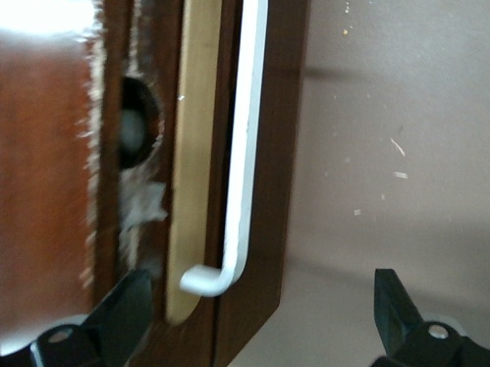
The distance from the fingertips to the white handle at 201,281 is 3.7 centimeters.
